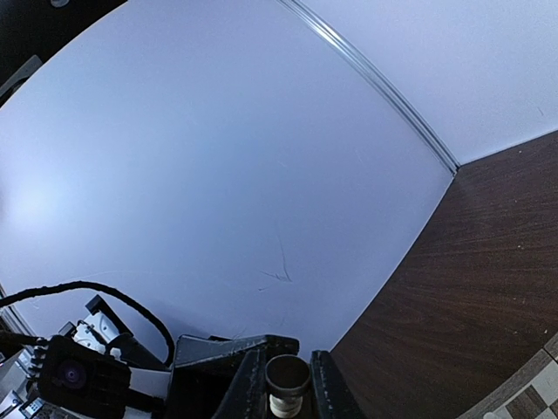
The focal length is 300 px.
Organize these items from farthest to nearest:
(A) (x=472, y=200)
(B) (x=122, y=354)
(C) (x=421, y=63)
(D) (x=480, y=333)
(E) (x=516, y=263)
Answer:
(C) (x=421, y=63) > (A) (x=472, y=200) > (E) (x=516, y=263) > (D) (x=480, y=333) > (B) (x=122, y=354)

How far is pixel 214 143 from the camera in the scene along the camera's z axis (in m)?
0.59

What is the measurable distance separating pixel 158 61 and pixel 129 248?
0.42 m

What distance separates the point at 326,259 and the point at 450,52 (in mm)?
522

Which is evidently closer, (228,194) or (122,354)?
(122,354)

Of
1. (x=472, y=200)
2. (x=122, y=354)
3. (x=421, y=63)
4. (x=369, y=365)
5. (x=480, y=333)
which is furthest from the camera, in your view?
(x=421, y=63)

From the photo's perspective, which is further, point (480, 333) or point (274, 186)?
point (274, 186)

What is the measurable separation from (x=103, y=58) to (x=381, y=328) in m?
0.82

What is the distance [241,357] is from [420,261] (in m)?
0.49

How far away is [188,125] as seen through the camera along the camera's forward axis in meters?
0.58

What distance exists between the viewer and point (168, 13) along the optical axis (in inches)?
23.83

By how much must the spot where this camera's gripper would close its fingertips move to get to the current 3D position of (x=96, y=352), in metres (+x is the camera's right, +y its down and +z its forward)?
(-0.099, 0.021, 0.028)

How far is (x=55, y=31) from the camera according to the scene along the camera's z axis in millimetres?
1152

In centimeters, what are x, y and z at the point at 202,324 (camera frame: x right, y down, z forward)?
(-15.6, 22.6, 52.9)

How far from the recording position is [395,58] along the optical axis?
2.060ft

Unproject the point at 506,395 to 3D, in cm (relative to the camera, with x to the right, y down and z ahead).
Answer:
(19.7, 16.6, 17.2)

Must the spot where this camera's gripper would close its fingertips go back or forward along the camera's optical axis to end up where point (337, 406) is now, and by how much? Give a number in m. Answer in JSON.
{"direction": "back", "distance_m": 0.032}

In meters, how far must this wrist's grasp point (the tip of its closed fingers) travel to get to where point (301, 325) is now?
0.52

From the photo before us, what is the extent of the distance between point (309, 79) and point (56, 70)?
24.76 inches

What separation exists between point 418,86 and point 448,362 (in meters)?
0.61

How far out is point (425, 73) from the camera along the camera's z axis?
0.60 meters

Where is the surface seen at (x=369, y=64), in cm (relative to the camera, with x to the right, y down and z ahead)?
(22.6, -37.6, 69.6)

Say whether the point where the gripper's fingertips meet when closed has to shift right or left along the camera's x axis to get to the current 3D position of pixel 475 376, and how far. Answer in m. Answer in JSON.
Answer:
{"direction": "right", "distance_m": 0.207}

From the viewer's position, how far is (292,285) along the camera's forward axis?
0.58 meters

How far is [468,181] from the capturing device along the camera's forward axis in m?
0.58

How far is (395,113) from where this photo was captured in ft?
2.35
